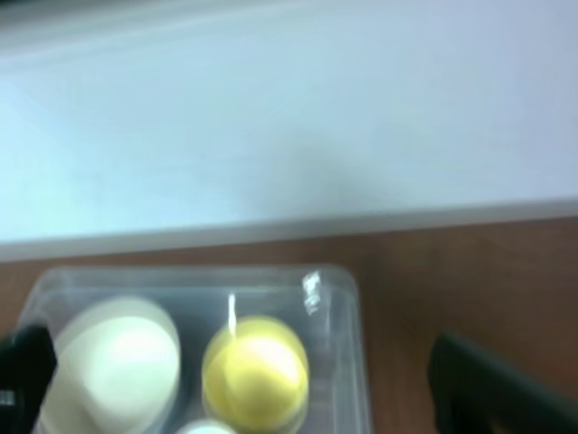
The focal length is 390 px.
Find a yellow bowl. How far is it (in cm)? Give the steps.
Pixel: (255, 361)
Opposite edges: (202, 374), (307, 374)
Span in pixels = 307 − 202 = 105 px
Real span ≈ 11.7 cm
Distance = focal length × real span / span in pixels = 390 × 11.7 / 105 = 43.5 cm
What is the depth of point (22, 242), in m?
0.738
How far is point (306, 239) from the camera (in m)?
0.622
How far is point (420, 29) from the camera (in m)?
0.392
